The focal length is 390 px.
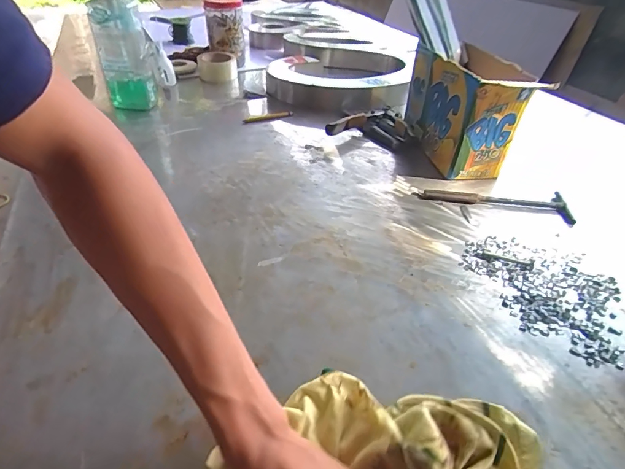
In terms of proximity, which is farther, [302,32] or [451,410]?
[302,32]

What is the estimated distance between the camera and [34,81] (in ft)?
0.708

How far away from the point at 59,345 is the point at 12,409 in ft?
0.221

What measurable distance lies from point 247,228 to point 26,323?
0.281 metres

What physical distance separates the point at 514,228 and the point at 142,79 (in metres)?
0.805

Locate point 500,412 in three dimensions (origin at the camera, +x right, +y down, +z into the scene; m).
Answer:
(0.165, 0.157, 0.344)

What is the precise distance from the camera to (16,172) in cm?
217.0

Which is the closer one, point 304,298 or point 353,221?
point 304,298

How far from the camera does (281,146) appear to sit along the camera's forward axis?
0.767 metres

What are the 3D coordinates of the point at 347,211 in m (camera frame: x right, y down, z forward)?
(0.055, -0.036, 0.613)

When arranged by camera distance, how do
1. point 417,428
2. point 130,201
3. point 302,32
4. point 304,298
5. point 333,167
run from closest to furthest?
point 130,201, point 417,428, point 304,298, point 333,167, point 302,32

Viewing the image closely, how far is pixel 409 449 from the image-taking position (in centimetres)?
27.6

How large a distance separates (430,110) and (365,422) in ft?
1.995

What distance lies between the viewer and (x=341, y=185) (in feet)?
2.186

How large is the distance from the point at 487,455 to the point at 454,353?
0.374ft

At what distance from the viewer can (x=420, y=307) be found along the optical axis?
1.512 feet

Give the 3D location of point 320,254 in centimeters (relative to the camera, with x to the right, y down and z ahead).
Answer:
(1.0, 2.7, 53.0)

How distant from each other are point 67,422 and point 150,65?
0.747 metres

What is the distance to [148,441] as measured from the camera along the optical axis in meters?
0.333

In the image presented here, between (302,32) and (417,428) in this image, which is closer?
(417,428)

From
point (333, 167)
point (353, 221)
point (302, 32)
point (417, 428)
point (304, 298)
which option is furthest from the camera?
point (302, 32)

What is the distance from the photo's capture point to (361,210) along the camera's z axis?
24.24 inches

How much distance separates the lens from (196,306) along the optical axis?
274mm
